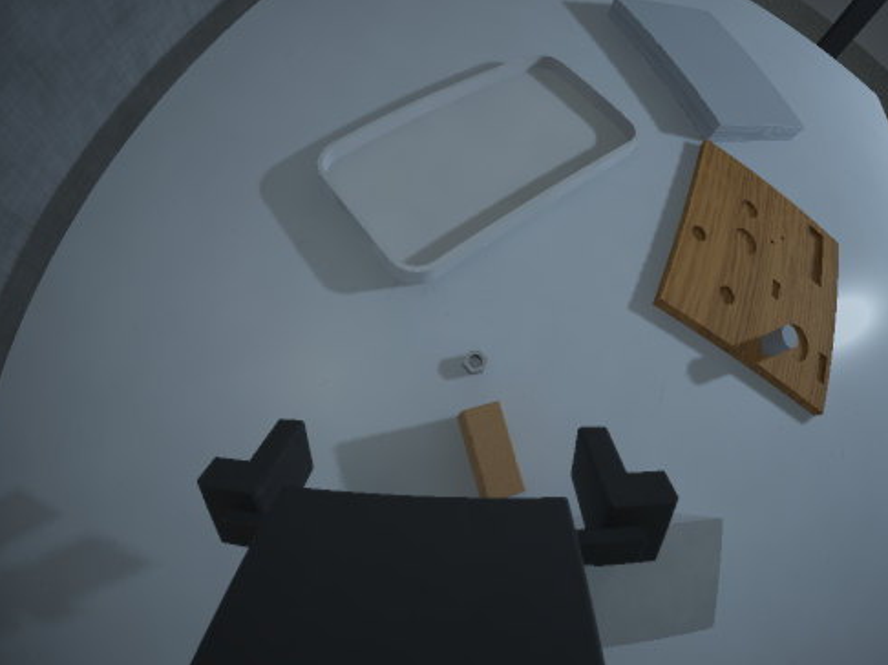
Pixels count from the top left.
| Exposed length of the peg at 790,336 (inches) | 1 |
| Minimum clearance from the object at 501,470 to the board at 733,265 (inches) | 5 |
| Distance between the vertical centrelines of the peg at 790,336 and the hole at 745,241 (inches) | 4 |
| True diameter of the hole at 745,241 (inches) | 1 |
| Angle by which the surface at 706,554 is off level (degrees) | 0 |
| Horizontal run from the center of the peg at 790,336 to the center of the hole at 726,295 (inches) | 2 |
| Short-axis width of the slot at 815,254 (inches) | 1 |
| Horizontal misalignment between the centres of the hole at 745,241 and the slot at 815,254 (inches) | 4 |
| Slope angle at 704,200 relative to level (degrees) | 0 |
